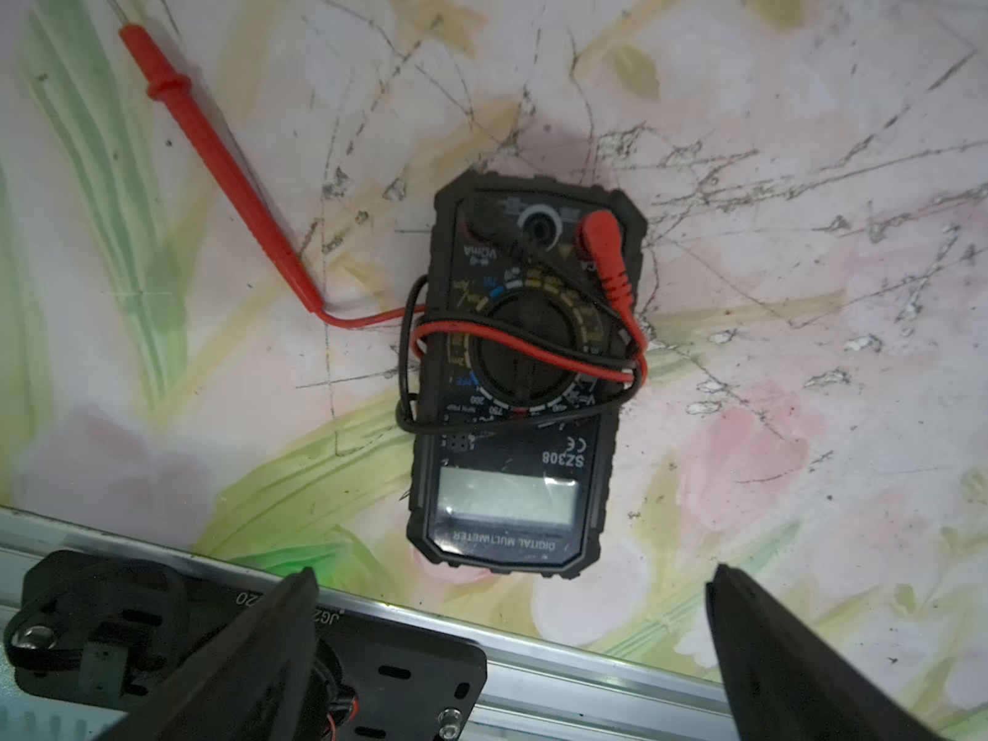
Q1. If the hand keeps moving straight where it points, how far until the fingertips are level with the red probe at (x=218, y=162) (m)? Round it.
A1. ~0.08 m.

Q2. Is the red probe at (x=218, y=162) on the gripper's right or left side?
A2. Left.

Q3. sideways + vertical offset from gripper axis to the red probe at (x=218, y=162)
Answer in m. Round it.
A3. Left by 0.10 m / up by 0.08 m.

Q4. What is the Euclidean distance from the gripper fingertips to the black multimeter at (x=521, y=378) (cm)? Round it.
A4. ~6 cm.

